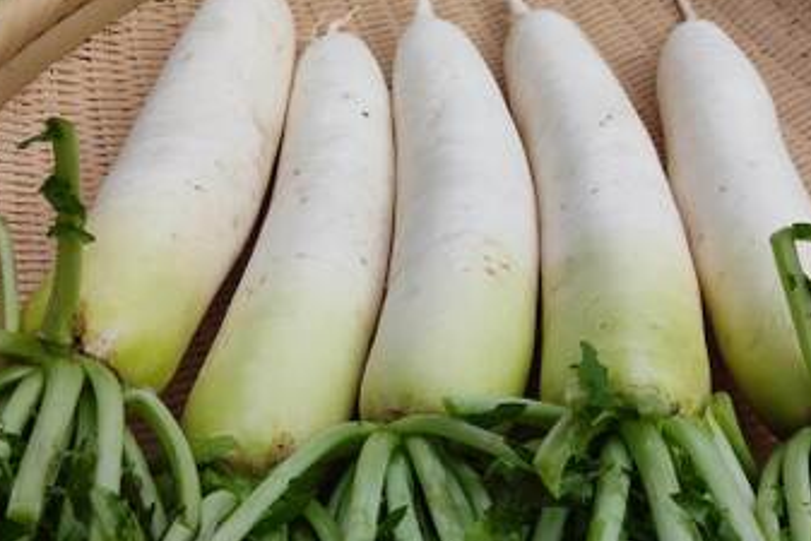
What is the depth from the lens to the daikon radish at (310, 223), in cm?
43.5
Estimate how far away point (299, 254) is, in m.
0.400
